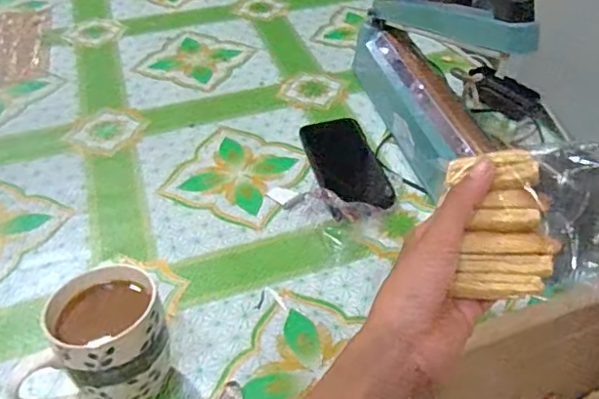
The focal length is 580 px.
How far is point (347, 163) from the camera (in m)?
0.720
